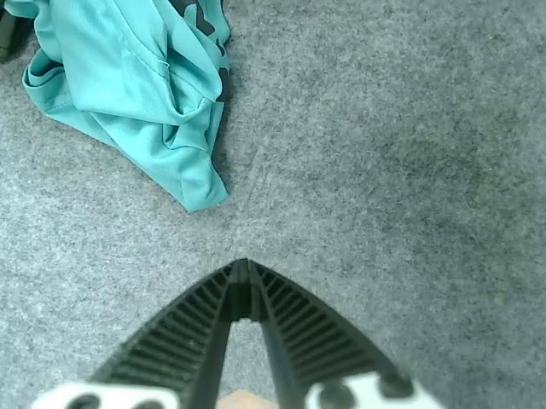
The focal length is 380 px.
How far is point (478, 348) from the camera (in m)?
0.262
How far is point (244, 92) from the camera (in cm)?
25.4
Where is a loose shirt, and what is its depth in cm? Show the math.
Pixel: (137, 93)
Opposite edges: (37, 105), (224, 105)
Span in pixels = 224 - 37 = 187 px
Real span ≈ 11.8 cm
Distance = focal length * real span / span in pixels = 380 * 11.8 / 187 = 24.0 cm
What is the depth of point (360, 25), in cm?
25.0
